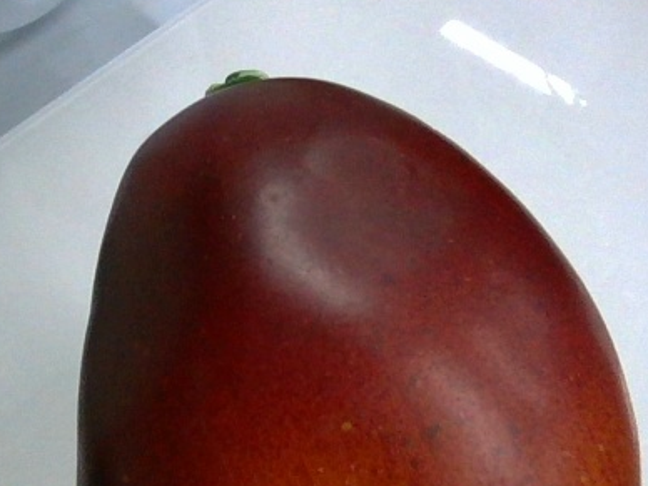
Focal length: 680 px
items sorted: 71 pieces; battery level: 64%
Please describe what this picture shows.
A close-up of a dark red fruit that looks like a mango, with a small green stem, resting on a shiny white surface.
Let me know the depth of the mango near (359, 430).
6.0 cm
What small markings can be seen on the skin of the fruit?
Tiny pale and dark speckles
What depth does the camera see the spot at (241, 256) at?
6.7 cm
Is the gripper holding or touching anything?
No gripper is visible
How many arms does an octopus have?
An octopus has eight arms.
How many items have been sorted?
71 pieces have been sorted.
